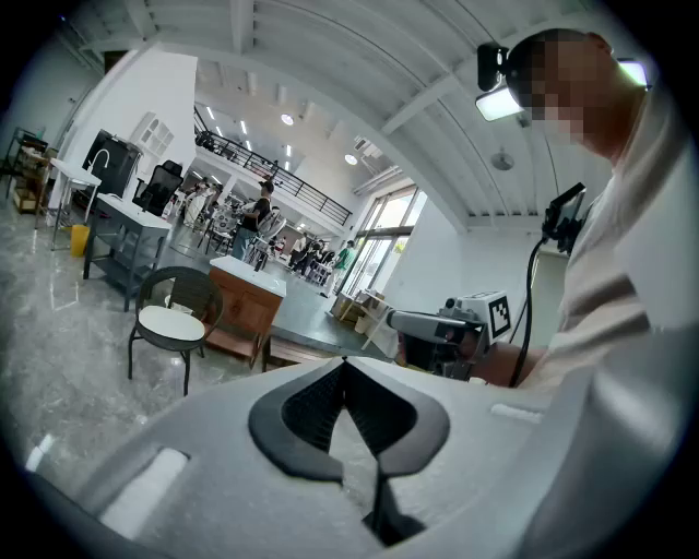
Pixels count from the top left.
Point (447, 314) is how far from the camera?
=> 9.6 inches.
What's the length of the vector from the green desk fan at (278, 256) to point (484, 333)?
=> Not found.
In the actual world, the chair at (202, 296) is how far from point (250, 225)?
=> 60.7 inches.
